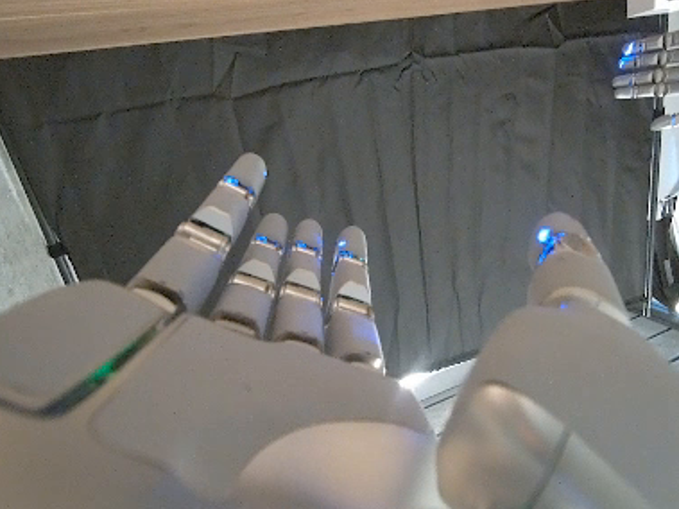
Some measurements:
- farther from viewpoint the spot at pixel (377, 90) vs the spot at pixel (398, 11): the spot at pixel (377, 90)
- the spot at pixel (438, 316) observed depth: 43.1 inches
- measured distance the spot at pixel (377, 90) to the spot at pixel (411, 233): 13.0 inches
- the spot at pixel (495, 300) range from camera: 44.1 inches
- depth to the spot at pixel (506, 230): 41.7 inches
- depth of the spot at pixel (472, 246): 41.4 inches
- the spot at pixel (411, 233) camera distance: 39.2 inches
